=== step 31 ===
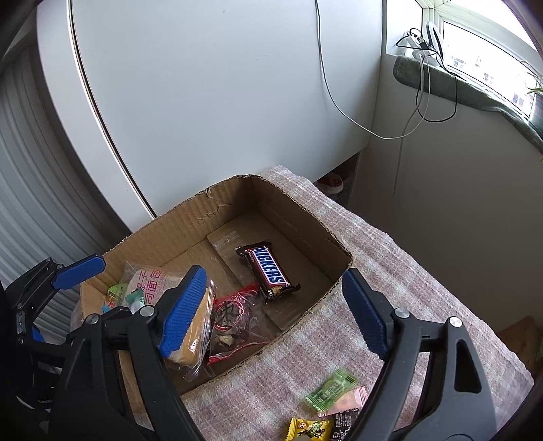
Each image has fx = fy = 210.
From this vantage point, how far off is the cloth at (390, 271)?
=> 21.2 cm
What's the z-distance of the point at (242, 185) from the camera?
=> 25.8 cm
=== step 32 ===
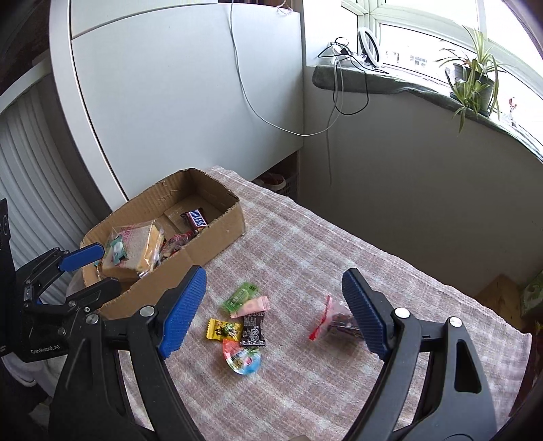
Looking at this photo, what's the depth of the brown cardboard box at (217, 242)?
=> 28.0 cm
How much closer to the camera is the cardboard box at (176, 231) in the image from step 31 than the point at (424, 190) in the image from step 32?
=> 27.5 cm
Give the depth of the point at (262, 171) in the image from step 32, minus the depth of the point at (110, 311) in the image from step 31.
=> 57.4 cm
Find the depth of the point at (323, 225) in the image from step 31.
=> 18.9 cm
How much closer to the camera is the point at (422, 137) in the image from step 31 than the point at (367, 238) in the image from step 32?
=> 35.5 cm
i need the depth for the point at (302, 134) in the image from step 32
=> 73.9 cm
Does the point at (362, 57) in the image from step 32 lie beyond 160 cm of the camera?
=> No
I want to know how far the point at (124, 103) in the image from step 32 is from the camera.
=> 26.3 cm
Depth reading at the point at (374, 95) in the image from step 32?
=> 47.2 cm
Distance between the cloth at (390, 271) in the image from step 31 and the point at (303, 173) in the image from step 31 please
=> 30.5 cm
